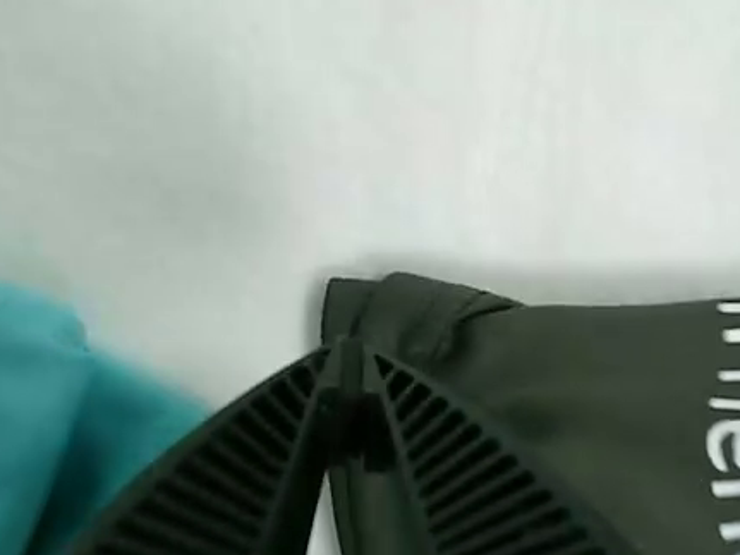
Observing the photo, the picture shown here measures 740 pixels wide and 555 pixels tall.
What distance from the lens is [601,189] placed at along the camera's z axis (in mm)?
155

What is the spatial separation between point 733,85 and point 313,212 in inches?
3.44

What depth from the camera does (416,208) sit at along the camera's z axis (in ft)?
0.523

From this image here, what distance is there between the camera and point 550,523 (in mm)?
89

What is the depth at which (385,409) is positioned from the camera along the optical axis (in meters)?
0.107

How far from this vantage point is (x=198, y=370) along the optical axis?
0.562ft

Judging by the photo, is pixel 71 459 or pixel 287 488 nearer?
pixel 287 488

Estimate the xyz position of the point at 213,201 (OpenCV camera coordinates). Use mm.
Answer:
(-33, -16, 163)

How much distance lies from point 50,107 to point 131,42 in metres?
0.022

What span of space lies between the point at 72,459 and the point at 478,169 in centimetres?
10.5

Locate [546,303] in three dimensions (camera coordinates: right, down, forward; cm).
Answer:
(3.7, 0.5, 16.1)

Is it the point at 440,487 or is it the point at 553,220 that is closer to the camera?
the point at 440,487

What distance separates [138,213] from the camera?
6.51 inches

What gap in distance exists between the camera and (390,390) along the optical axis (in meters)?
0.112

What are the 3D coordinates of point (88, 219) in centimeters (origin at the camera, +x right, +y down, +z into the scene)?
(-5.9, -1.2, 16.7)

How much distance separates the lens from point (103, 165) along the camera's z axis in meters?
0.164

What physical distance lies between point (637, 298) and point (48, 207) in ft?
0.410

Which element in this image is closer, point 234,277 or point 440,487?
point 440,487

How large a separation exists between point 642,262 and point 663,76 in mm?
37

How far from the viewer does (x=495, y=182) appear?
0.157 metres

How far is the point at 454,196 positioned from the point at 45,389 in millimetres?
89
